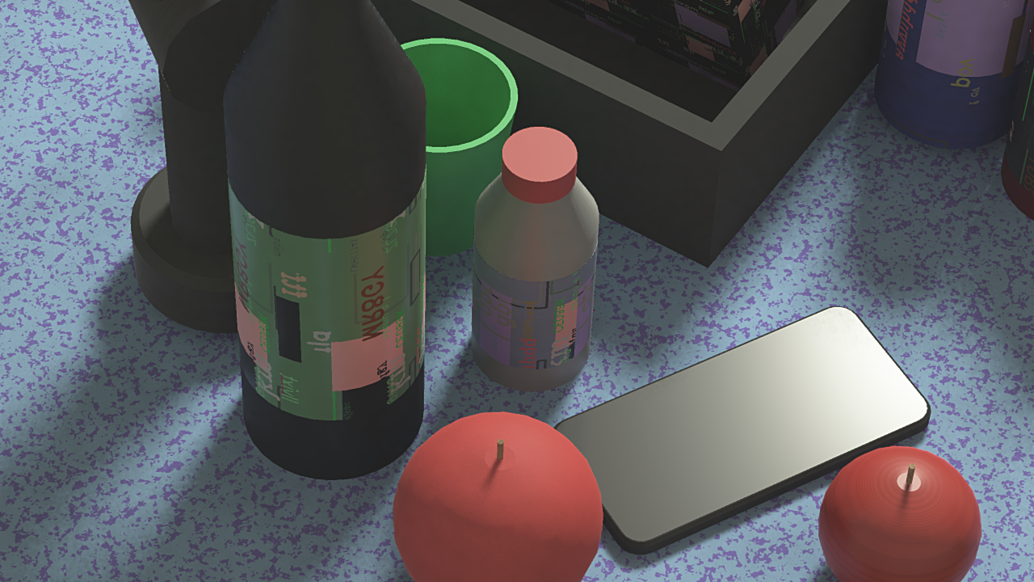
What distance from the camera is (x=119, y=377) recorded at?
4.252 feet

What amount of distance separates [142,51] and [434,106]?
0.528ft

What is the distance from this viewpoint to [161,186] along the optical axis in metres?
1.320

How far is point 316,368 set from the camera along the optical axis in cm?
120.9

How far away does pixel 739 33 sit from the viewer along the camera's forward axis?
136.3 cm

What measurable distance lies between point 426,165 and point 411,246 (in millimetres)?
112

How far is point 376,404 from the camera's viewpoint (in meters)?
1.234

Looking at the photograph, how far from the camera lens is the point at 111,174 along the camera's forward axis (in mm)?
1372

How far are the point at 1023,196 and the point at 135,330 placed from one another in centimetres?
39.7

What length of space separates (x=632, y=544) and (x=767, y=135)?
0.204m

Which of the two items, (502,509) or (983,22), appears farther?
(983,22)

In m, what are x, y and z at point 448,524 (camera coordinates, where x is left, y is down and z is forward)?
(0.026, 0.089, 1.171)

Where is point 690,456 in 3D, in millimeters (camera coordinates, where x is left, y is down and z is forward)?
(-72, 68, 1267)

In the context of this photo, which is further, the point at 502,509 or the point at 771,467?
the point at 771,467

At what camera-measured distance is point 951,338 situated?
4.340 feet

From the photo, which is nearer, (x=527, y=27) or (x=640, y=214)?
(x=640, y=214)

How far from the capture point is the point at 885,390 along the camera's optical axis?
1293 millimetres
